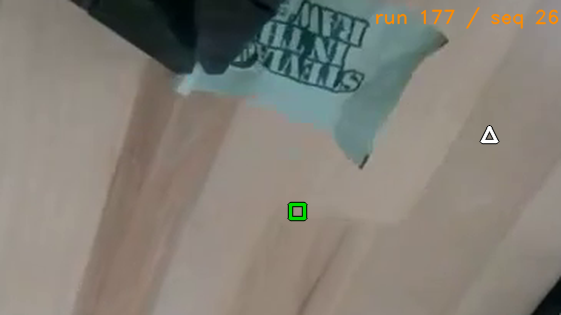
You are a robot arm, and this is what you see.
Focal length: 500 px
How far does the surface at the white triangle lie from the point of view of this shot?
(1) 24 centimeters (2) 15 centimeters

2

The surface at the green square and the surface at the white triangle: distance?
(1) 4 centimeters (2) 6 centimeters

2

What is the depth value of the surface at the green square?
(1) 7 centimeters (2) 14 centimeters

2

